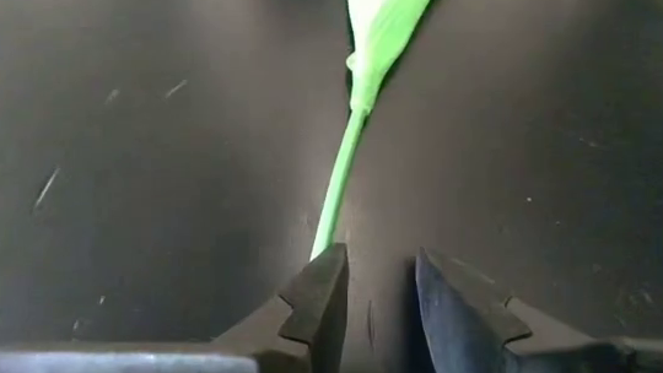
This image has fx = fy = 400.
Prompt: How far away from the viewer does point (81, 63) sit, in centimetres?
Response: roughly 12.3cm

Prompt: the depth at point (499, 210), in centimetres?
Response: roughly 11.2cm

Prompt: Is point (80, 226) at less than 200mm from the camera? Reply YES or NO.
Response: YES

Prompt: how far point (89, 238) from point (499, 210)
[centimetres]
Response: roughly 11.0cm

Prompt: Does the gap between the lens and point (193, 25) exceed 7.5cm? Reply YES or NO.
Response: YES

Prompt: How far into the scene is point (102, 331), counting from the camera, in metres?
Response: roughly 0.094m

